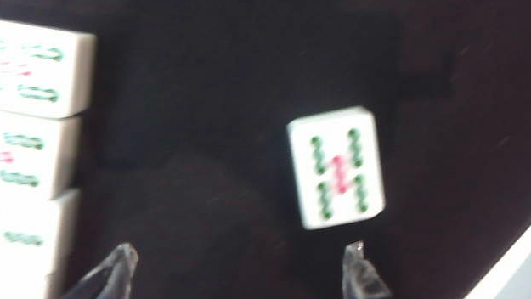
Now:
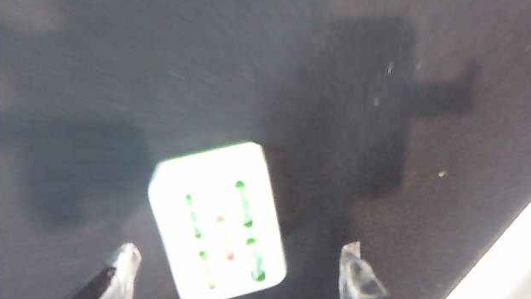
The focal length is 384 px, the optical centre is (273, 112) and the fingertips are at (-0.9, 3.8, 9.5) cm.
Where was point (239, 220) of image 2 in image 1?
[350, 161]
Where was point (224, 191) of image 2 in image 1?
[341, 138]
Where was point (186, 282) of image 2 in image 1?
[310, 208]
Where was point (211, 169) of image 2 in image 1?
[332, 122]
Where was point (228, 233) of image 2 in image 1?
[341, 171]
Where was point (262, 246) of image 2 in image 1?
[366, 183]
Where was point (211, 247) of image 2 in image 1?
[328, 181]
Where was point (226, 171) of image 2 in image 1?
[344, 124]
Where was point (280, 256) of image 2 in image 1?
[380, 193]
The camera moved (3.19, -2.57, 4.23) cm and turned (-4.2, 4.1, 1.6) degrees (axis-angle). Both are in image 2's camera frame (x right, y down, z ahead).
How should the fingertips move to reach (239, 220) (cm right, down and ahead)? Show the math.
In image 1: (350, 161)
Lens distortion: small
With the camera's turn undone = (350, 161) rotated by (4.2, -4.1, -1.6) degrees = (322, 130)
Parallax in y = 130 - 220 = -90 px
Pixels from centre = 130 - 112 = 18 px
Depth = (focal length · move down - pixels from centre · move ahead) / parallax = (384 · (-2.57) - 18 · 4.23) / (-90) = (-986.88 - 76.14) / (-90) = -1063.02 / (-90) = 11.8 cm
Right of the camera = (x - centre x) · depth / focal length = (239 - 273) · 11.8 / 384 = -1.0 cm
Down from the camera = (y - centre y) · depth / focal length = (220 - 112) · 11.8 / 384 = 3.3 cm
From the fingertips = (right, down, depth) - fingertips = (-1.0, 3.3, 11.8) - (-0.9, 3.8, 9.5) = (-0.1, -0.5, 2.3) cm
If I closed now, would that point be between the fingertips? no
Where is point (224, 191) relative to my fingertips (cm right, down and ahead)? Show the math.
In image 1: (341, 138)
Lens distortion: small
With the camera's turn undone = (341, 138) rotated by (4.2, -4.1, -1.6) degrees = (313, 108)
Parallax in x = 313 - 224 = 89 px
Pixels from centre = 313 - 273 = 40 px
Depth = (focal length · move right - pixels from centre · move ahead) / parallax = (384 · 3.19 - 40 · 4.23) / 89 = (1224.96 - 169.2) / 89 = 1055.76 / 89 = 11.9 cm
Right of the camera = (x - centre x) · depth / focal length = (224 - 273) · 11.9 / 384 = -1.5 cm
Down from the camera = (y - centre y) · depth / focal length = (191 - 112) · 11.9 / 384 = 2.4 cm
From the fingertips = (right, down, depth) - fingertips = (-1.5, 2.4, 11.9) - (-0.9, 3.8, 9.5) = (-0.6, -1.4, 2.4) cm
If I closed now, would that point be between the fingertips? no
